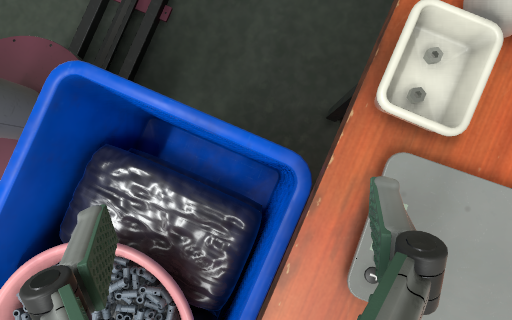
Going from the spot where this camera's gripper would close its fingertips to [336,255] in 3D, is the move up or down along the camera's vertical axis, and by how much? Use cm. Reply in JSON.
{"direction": "down", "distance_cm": 8.4}

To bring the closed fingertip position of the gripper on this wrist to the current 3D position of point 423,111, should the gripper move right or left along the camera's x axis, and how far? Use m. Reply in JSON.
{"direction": "right", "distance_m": 0.202}

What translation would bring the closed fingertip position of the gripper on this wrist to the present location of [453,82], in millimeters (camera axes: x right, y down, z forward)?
(237, -116, 175)

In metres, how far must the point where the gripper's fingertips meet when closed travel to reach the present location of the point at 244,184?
0.603

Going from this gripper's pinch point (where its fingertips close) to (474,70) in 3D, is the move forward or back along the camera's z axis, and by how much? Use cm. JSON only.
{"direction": "forward", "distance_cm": 15.3}

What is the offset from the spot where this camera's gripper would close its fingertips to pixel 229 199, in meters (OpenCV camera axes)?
(-0.044, 0.051, 0.407)

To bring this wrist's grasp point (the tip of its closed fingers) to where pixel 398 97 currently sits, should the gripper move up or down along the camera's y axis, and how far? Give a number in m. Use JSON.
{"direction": "up", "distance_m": 0.099}

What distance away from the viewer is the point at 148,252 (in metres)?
0.535

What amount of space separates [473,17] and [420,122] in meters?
0.122

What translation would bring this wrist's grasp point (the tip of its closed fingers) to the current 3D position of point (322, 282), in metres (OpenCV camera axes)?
(0.086, 0.115, 0.175)

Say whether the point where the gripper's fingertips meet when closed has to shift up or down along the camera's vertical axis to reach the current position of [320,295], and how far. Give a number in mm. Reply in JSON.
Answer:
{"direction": "down", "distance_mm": 130}

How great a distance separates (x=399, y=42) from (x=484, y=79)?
3.70 inches

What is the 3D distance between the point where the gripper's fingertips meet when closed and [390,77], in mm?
234

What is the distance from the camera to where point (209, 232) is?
1.758ft

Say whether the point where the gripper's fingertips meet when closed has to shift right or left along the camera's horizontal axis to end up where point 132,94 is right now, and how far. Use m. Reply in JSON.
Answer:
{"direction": "left", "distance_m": 0.183}

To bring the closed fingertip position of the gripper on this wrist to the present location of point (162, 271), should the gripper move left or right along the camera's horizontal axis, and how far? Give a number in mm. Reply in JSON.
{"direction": "left", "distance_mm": 136}

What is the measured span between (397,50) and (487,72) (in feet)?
0.308

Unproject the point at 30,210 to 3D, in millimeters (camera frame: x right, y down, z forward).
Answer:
(-395, 88, 500)

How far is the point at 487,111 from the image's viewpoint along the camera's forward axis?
33.3 centimetres

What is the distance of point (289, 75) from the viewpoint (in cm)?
109.6
